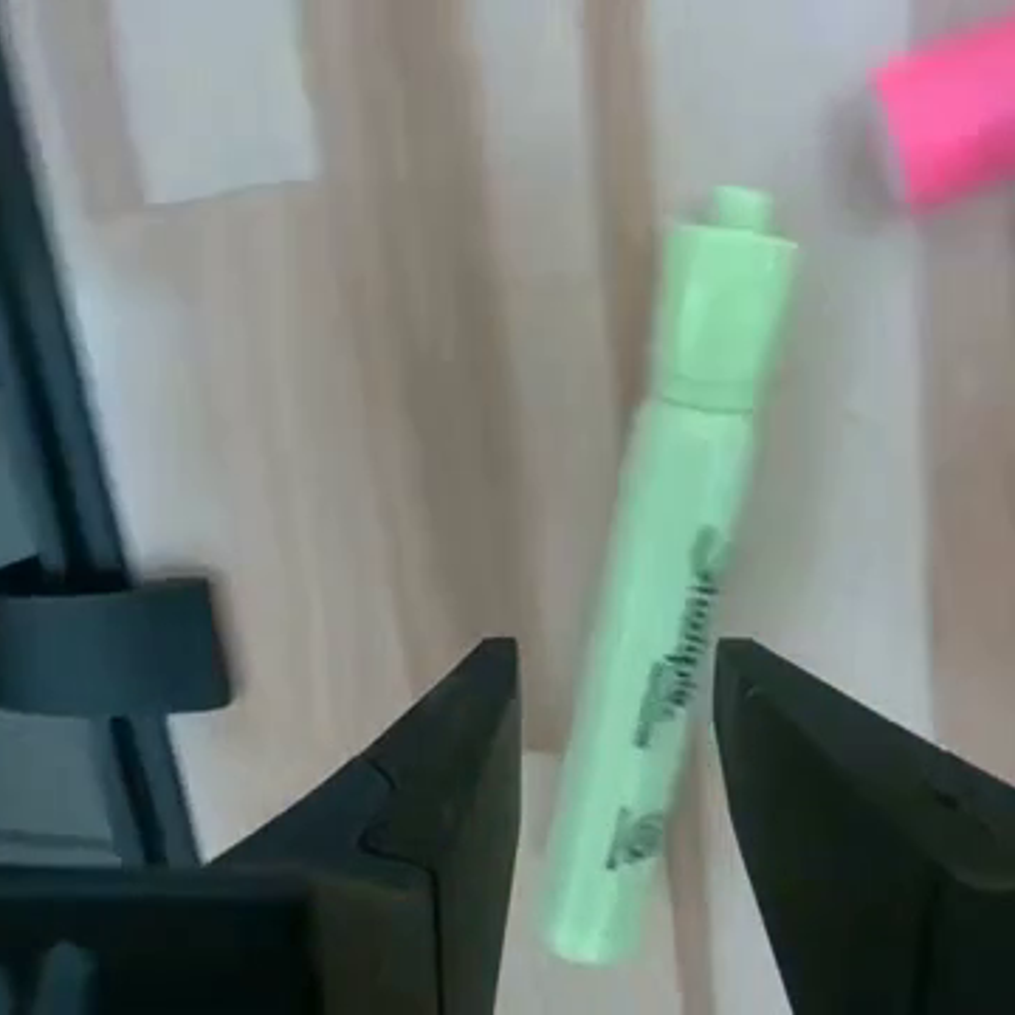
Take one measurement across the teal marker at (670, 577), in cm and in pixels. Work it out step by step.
Real size ~ 1.6 cm
Edges: (606, 565), (719, 587)
Size in pixels = sqrt((719 - 606)**2 + (587 - 565)**2) = 115 px
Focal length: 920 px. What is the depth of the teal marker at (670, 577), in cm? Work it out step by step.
Depth = focal length * real size / size in pixels = 920 * 1.6 / 115 = 12.8 cm
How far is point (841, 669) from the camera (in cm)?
14.0
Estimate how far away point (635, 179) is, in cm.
13.1
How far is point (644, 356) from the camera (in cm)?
13.6
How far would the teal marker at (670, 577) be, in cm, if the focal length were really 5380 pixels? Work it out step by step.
Depth = focal length * real size / size in pixels = 5380 * 1.6 / 115 = 74.9 cm
